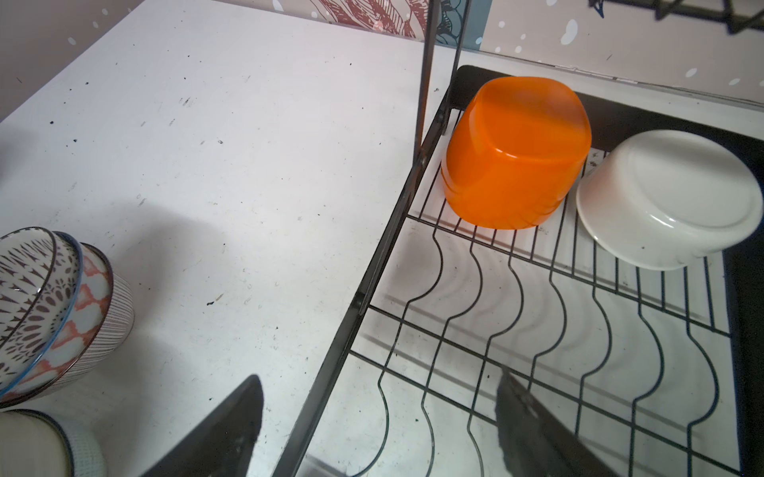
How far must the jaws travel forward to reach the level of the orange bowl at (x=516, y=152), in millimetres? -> 136 millimetres
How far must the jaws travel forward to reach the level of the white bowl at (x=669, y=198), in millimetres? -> 127 millimetres
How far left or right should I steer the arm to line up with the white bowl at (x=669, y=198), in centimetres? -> right: 21.9 centimetres
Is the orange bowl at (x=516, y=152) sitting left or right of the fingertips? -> right
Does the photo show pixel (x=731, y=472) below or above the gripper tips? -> below
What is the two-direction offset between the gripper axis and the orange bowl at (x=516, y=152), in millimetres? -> right: 100 millimetres, up: 50 millimetres
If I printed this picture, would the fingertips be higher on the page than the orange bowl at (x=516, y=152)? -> no
